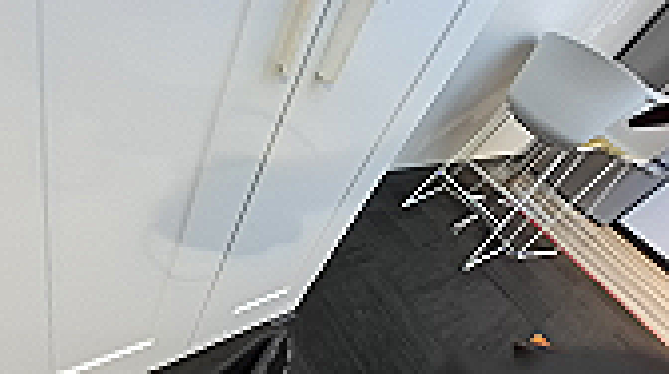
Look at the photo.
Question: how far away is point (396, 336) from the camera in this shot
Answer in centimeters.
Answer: 138.2

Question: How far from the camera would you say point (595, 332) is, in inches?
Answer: 76.2

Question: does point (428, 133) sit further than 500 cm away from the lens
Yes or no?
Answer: no

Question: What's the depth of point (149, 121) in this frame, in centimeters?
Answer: 44.8

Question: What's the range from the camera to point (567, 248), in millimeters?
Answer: 2546

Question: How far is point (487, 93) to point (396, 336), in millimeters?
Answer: 1629

